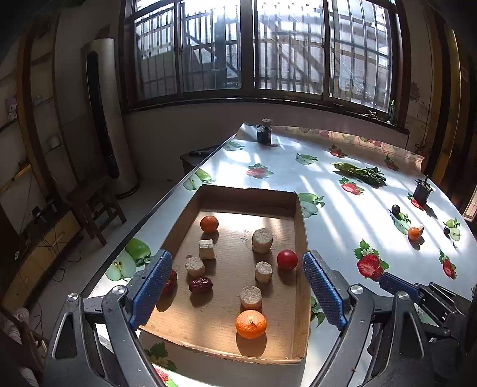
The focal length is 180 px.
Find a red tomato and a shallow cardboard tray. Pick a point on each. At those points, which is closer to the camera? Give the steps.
Red tomato: at (286, 259), depth ≈ 23.9 cm
Shallow cardboard tray: at (300, 238), depth ≈ 27.6 cm
Depths: 23.9 < 27.6
Answer: red tomato
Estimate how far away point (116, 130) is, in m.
1.384
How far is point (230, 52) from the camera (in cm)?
112.0
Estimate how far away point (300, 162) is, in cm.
54.3
